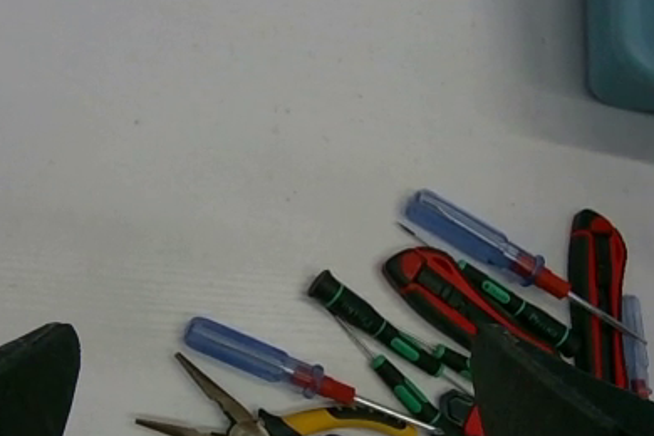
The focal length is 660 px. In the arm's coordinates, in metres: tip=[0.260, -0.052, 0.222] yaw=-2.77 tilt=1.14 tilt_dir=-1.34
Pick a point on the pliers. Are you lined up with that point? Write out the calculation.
Pliers: pixel (250, 431)
Going straight down, the gripper lands at: (170, 388)
Gap right in the image ≈ 0.043 m
Gap up in the image ≈ -0.024 m
Image right, in the arm's axes = (cos(yaw), sin(yaw)) = (cos(-2.77), sin(-2.77)) = (-0.932, -0.363)
Image up, in the arm's axes = (-sin(yaw), cos(yaw)) = (0.363, -0.932)
Move = gap right × image right + gap up × image up = 0.043 × (-0.932, -0.363) + (-0.024) × (0.363, -0.932) = (-0.049, 0.007) m
Goal = tip + move = (0.260, -0.052) + (-0.049, 0.007) = (0.211, -0.045) m
Length of the move = √((-0.049)² + 0.007²) = 0.049 m
Lined up (within 0.02 m)? 0.049 ≥ 0.02, so no
